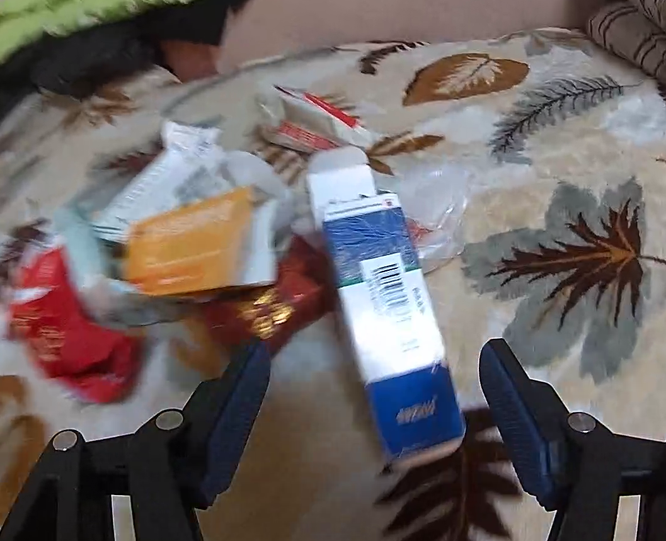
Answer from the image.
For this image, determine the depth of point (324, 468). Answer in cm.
Roughly 14.7 cm.
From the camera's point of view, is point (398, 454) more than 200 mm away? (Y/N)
N
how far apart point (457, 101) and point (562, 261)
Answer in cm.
~19.1 cm
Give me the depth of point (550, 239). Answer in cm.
Maybe 20.2 cm.
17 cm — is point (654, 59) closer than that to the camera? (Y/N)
N
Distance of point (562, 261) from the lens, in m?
It's 0.191 m away.
